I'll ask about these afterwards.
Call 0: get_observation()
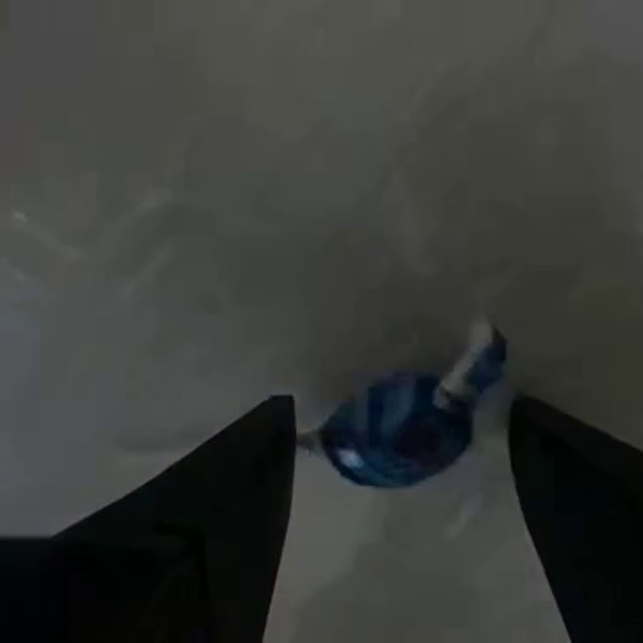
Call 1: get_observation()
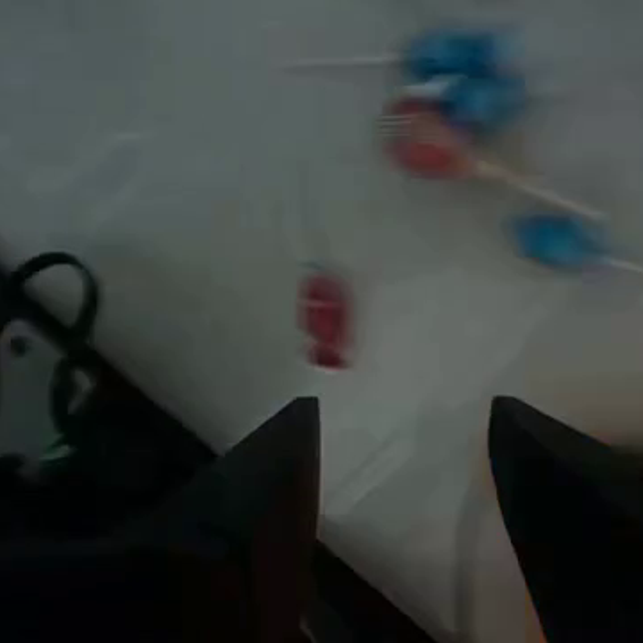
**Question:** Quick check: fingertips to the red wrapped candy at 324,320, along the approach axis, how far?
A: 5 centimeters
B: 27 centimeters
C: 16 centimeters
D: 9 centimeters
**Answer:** C: 16 centimeters

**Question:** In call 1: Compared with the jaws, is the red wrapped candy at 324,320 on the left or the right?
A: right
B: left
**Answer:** B: left

